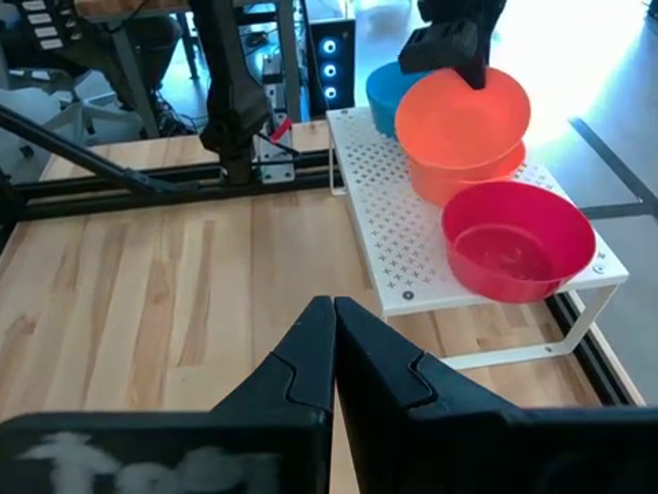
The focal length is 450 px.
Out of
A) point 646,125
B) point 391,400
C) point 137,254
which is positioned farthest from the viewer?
point 646,125

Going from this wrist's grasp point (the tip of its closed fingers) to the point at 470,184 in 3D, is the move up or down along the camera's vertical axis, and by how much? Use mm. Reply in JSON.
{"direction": "up", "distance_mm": 75}

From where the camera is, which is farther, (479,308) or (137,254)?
(137,254)

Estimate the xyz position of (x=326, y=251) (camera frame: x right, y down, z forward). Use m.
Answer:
(-0.004, 0.006, 0.610)

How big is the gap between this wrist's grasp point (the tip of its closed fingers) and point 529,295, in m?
0.289

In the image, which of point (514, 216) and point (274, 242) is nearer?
point (514, 216)

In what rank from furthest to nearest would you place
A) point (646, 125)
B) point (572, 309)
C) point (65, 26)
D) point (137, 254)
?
point (646, 125)
point (65, 26)
point (137, 254)
point (572, 309)

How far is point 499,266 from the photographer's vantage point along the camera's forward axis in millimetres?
409

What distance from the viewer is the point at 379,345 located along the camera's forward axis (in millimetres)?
80

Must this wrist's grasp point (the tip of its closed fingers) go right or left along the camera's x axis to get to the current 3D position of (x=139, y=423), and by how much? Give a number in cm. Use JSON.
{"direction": "left", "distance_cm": 1.8}

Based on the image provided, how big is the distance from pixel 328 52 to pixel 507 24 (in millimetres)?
1684

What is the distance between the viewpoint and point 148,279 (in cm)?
58.4

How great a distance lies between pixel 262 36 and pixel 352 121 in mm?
2312

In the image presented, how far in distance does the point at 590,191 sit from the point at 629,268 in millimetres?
417

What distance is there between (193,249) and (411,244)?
1.077ft

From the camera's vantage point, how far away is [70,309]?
55.3 centimetres

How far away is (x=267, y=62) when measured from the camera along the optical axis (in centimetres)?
233.2

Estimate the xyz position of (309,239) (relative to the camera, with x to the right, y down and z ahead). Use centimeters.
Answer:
(-2.9, -1.1, 62.7)

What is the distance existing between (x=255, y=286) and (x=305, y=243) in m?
0.095

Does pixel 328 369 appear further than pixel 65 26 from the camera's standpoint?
No

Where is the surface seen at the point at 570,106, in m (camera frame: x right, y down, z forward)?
(1.253, -0.731, 2.382)

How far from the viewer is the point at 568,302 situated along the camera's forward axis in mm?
529

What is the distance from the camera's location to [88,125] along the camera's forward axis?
7.447ft

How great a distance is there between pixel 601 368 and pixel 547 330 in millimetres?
64

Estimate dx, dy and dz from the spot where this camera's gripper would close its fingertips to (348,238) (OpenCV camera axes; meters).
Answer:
(0.024, -0.030, 0.517)

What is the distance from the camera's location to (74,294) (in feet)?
1.864

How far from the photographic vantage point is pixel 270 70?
222.7 cm
